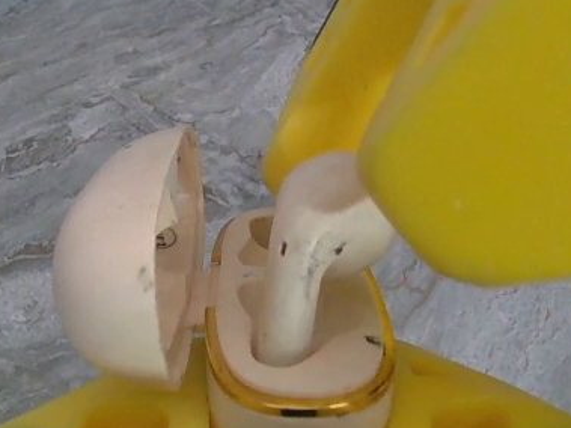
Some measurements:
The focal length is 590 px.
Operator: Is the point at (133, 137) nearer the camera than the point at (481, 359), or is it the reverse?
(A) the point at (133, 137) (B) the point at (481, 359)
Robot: B
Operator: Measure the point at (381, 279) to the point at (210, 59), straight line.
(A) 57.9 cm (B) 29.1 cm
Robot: B
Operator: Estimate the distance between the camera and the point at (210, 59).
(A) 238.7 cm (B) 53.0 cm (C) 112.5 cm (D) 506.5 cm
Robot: B
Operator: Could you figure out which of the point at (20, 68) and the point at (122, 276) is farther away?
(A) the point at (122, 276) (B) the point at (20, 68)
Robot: B
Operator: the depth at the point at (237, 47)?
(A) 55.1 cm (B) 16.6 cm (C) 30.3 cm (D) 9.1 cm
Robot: A
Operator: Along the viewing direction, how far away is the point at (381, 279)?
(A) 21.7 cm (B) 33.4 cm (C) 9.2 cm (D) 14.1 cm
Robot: B
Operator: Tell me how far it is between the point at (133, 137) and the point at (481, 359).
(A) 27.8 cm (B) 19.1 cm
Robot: A
